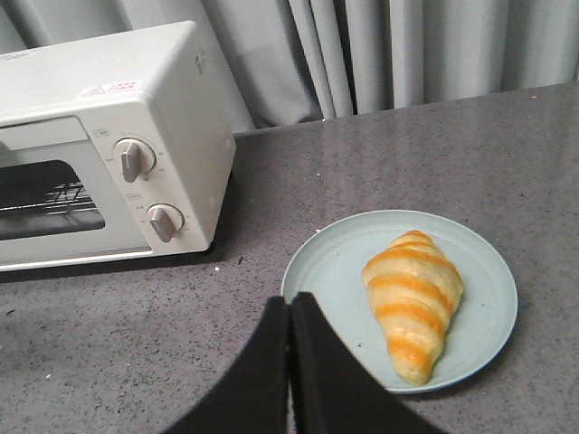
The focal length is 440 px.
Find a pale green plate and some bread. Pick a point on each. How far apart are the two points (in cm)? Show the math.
Pale green plate: pixel (327, 266), depth ≈ 45.1 cm
Bread: pixel (411, 280), depth ≈ 36.5 cm
Gap across the image ≈ 6.3 cm
Depth gap = 45.1 − 36.5 = 8.6 cm
Distance = √(gap across the image² + depth gap²) = √(6.3² + 8.6²) = 10.7 cm
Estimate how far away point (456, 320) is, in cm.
37.9
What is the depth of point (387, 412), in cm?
6.4
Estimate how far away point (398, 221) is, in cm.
46.5
